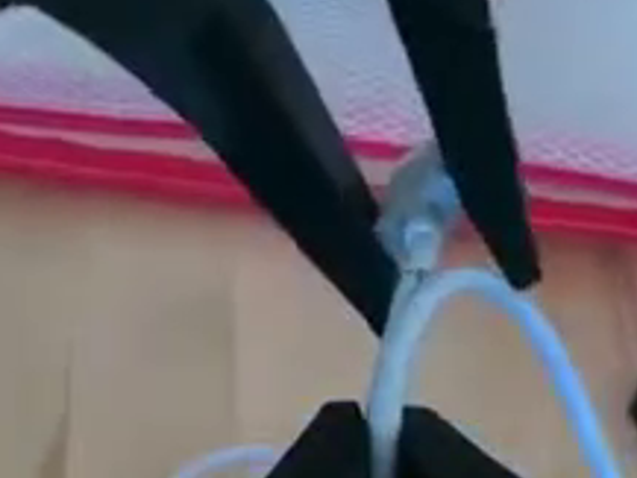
[request] Compute the depth of pixel 512,353 in camera coordinates. Measure in cm. Reply in plain English.
[reply] Pixel 512,353 appears at a camera distance of 28.0 cm.
[request] Compute the depth of pixel 409,180 in camera coordinates. Measure in cm. Reply in plain English.
[reply] Pixel 409,180 appears at a camera distance of 13.6 cm.
[request] Compute the depth of pixel 95,447 in camera coordinates. Measure in cm. Reply in plain English.
[reply] Pixel 95,447 appears at a camera distance of 24.4 cm.
[request] Compute the depth of pixel 623,51 in camera coordinates. Measure in cm. Reply in plain English.
[reply] Pixel 623,51 appears at a camera distance of 32.4 cm.
[request] Compute the depth of pixel 559,470 in camera coordinates. Measure in cm. Reply in plain English.
[reply] Pixel 559,470 appears at a camera distance of 26.3 cm.
[request] Compute the depth of pixel 506,423 in camera coordinates. Measure in cm. Reply in plain English.
[reply] Pixel 506,423 appears at a camera distance of 26.8 cm.
[request] Depth to pixel 33,432, please. Measure in cm. Reply in plain English.
[reply] From the lens, pixel 33,432 is about 24.3 cm away.
